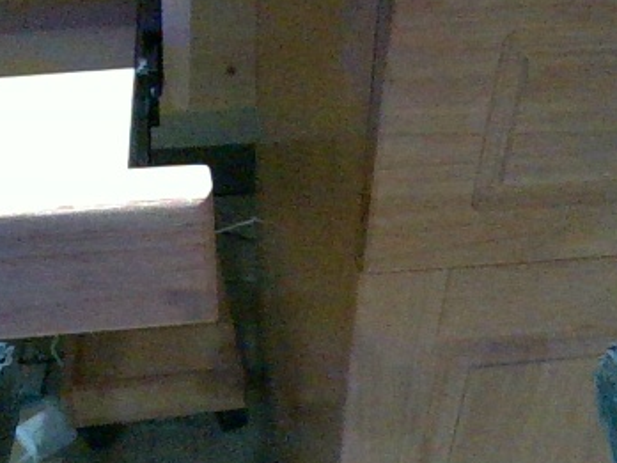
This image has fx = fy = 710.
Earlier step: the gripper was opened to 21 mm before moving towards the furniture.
Query: Nearer to camera: the wooden cabinet at (527, 314), or the spot at pixel (445, 121)?
Result: the spot at pixel (445, 121)
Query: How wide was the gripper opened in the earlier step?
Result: The gripper was opened to 21 mm.
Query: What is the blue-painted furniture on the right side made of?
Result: It's brown wood, not painted blue.
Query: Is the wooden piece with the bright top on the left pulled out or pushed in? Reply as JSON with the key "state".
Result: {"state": "pulled out"}
Query: depth check: the spot at pixel (41, 270) vs the spot at pixel (484, 125), which is farther
Result: the spot at pixel (484, 125)
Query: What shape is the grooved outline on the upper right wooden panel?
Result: The visible part of the groove looks rectangular.
